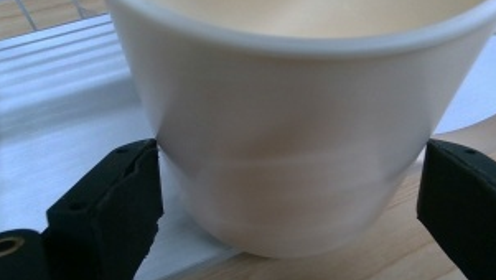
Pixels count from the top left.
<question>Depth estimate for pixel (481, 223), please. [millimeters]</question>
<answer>Approximately 70 mm</answer>
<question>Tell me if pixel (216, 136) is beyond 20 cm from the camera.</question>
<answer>No</answer>
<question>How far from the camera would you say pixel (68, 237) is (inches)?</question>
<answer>Approximately 2.5 in</answer>
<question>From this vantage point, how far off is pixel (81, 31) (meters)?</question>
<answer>Approximately 0.195 m</answer>
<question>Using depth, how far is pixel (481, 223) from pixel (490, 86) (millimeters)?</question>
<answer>Approximately 125 mm</answer>
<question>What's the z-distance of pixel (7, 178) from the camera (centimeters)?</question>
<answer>Approximately 14.4 cm</answer>
